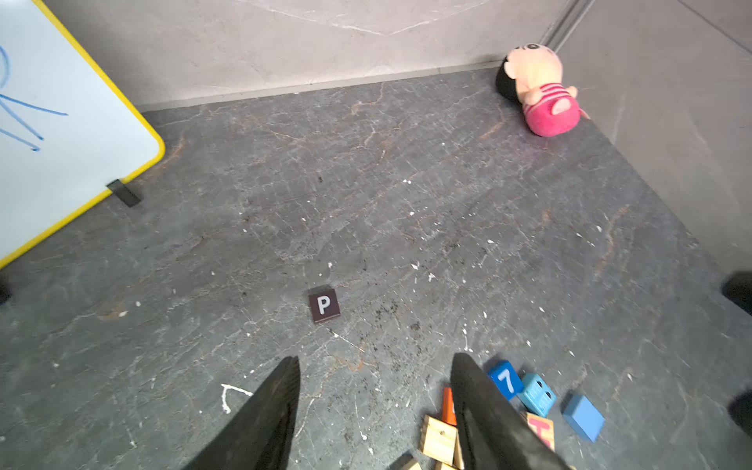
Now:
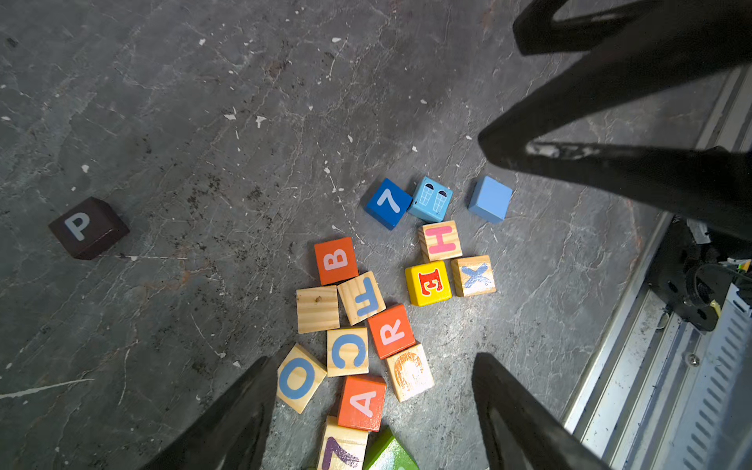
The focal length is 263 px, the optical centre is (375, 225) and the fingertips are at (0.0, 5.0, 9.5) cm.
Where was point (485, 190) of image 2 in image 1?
[582, 407]
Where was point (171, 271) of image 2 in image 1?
[353, 356]
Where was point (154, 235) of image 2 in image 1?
[351, 326]
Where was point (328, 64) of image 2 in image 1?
[482, 256]
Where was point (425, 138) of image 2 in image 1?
[538, 338]
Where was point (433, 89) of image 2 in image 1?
[550, 303]
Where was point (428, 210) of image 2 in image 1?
[535, 403]
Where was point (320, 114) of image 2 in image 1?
[469, 289]
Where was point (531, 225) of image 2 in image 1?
[614, 458]
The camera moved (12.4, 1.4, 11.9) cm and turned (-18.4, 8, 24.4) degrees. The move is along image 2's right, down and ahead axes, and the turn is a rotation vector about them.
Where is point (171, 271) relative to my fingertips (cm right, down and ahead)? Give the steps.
Same point in image 1: (353, 356)
Lens distortion: small
Corrected for the turn = (353, 356) rotated by (18.4, -8, -24.4) degrees = (355, 270)
Disparity in x = 355 - 171 = 184 px
Pixels from centre = 355 - 375 = -20 px
Depth = (focal length * move right - pixels from centre * move ahead) / disparity = (263 * 12.4 - (-20) * 11.9) / 184 = (3261.2 - (-238)) / 184 = 3499.2 / 184 = 19.0 cm
Right of the camera ≈ -14.7 cm
Down from the camera ≈ 3.1 cm
From the fingertips = (right, down, depth) - fingertips = (-14.7, 3.1, 19.0) - (0.0, 5.0, 9.5) = (-14.7, -1.9, 9.5) cm
Is that point where the fingertips would close? no
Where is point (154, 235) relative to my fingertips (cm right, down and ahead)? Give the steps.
Same point in image 1: (351, 326)
Lens distortion: small
Corrected for the turn = (351, 326) rotated by (18.4, -8, -24.4) degrees = (342, 248)
Disparity in x = 342 - 154 = 188 px
Pixels from centre = 342 - 375 = -33 px
Depth = (focal length * move right - pixels from centre * move ahead) / disparity = (263 * 12.4 - (-33) * 11.9) / 188 = (3261.2 - (-392.7)) / 188 = 3653.9 / 188 = 19.4 cm
Right of the camera = (x - centre x) * depth / focal length = (154 - 375) * 19.4 / 263 = -16.3 cm
Down from the camera = (y - centre y) * depth / focal length = (235 - 225) * 19.4 / 263 = 0.7 cm
From the fingertips = (right, down, depth) - fingertips = (-16.3, 0.7, 19.4) - (0.0, 5.0, 9.5) = (-16.3, -4.3, 9.9) cm
Is that point where the fingertips would close? no
